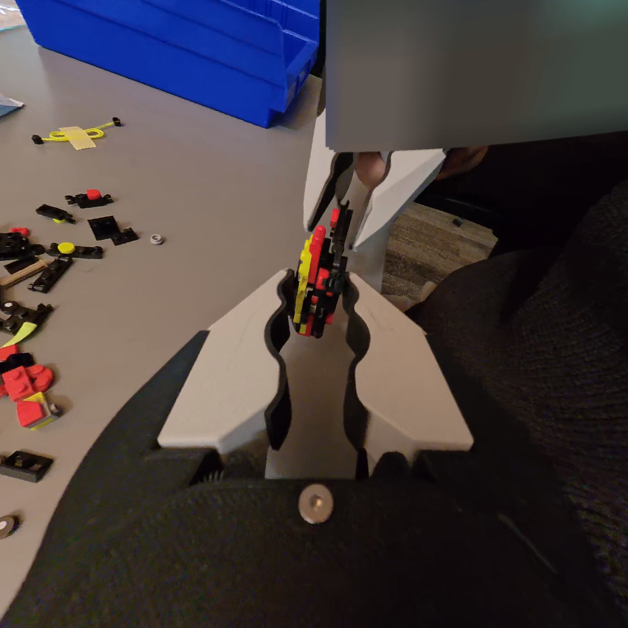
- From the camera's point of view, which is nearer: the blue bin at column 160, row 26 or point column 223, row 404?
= point column 223, row 404
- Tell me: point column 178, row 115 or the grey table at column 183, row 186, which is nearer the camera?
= grey table at column 183, row 186
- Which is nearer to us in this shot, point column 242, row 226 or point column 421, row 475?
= point column 421, row 475
